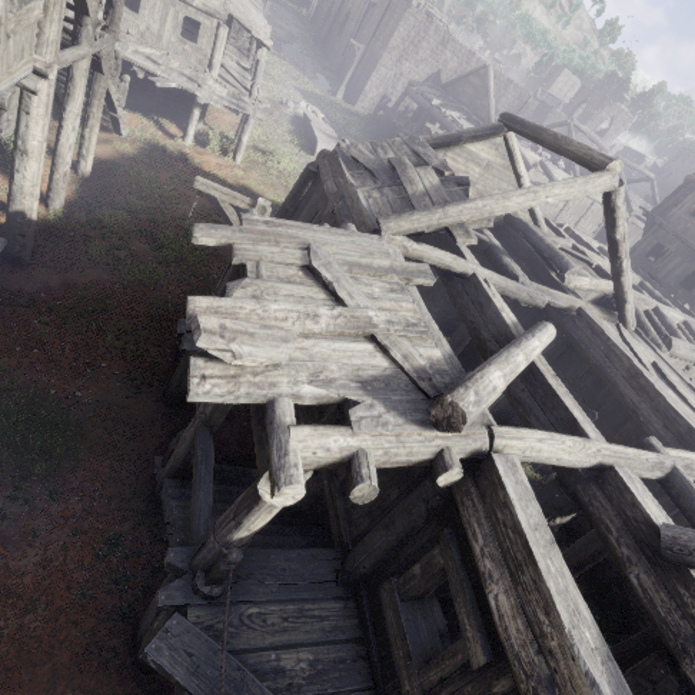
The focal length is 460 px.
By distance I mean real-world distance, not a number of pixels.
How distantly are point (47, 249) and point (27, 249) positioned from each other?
0.92 m

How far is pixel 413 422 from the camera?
17.3ft

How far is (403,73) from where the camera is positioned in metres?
38.7

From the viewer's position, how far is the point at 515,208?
29.4 ft

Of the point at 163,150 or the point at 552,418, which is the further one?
the point at 163,150

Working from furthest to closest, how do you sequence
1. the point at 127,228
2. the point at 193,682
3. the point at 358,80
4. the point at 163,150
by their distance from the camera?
the point at 358,80, the point at 163,150, the point at 127,228, the point at 193,682

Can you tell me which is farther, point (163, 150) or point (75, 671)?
point (163, 150)

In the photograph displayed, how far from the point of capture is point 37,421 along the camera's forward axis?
337 inches

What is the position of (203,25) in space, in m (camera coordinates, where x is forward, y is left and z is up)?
(18.85, 6.20, 13.97)

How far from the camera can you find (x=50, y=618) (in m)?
7.15

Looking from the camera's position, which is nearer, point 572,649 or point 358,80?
point 572,649

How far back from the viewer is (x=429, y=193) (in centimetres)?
978

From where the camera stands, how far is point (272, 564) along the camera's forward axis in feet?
21.5

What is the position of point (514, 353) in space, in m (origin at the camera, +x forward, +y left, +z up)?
(6.67, -2.45, -0.07)

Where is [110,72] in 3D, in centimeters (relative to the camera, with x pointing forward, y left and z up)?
(1322, 706, 826)

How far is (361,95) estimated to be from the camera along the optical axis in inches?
1535

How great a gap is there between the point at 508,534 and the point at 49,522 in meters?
7.36

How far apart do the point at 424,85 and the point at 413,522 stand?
35.5 meters

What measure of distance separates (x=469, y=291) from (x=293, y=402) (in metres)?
5.80

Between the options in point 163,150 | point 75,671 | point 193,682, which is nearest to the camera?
point 193,682

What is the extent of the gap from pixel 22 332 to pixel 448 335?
46.8 ft

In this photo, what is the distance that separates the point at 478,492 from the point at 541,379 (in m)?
3.12

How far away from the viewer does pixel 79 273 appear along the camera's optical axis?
12056 millimetres
